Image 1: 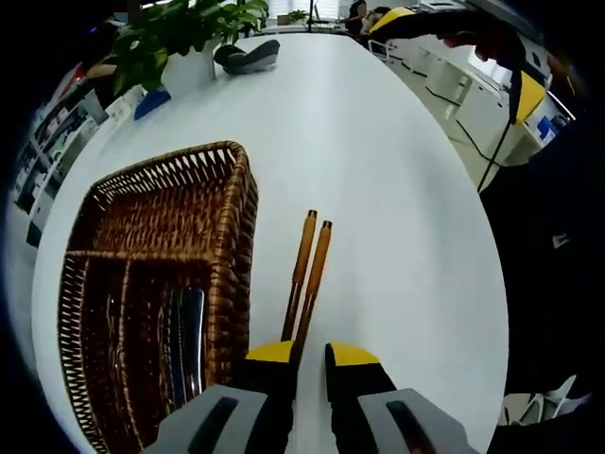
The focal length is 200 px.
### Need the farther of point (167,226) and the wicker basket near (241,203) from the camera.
point (167,226)

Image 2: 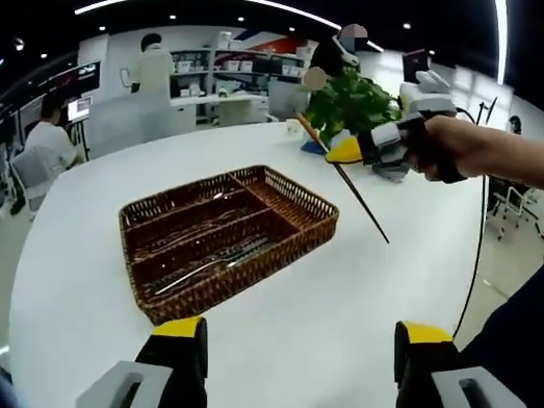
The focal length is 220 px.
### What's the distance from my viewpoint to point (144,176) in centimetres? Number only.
58.2

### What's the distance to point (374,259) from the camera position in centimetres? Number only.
34.4

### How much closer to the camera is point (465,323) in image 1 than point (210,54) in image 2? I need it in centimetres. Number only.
294.1

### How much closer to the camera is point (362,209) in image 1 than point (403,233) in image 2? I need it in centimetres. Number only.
23.0

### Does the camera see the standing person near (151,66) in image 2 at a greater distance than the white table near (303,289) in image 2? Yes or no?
yes

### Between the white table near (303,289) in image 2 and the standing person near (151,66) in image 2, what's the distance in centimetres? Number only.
217.6

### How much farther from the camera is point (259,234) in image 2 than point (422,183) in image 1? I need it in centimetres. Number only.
18.6

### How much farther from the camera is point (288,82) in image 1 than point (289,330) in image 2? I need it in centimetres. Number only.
5.1

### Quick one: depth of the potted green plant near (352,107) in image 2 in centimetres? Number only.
56.4

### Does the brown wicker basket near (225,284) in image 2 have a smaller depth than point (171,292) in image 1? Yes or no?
no

